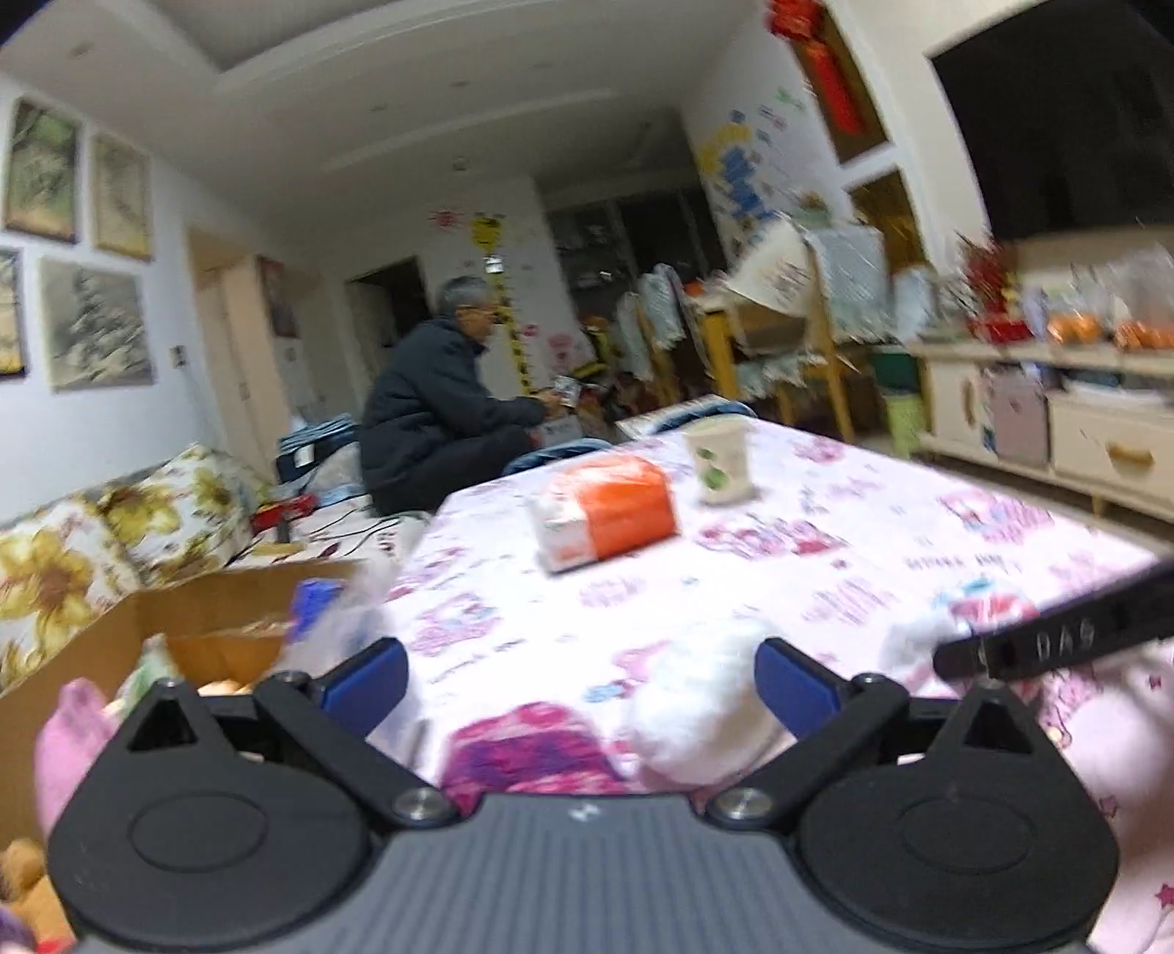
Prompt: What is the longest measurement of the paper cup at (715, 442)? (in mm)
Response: 81mm.

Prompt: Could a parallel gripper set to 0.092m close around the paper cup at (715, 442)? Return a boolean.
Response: True

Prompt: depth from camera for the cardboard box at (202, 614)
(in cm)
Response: 26.5cm.

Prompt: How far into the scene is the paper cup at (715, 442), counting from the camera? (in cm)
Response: 48.6cm.

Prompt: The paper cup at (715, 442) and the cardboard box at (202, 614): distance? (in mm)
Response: 429mm.

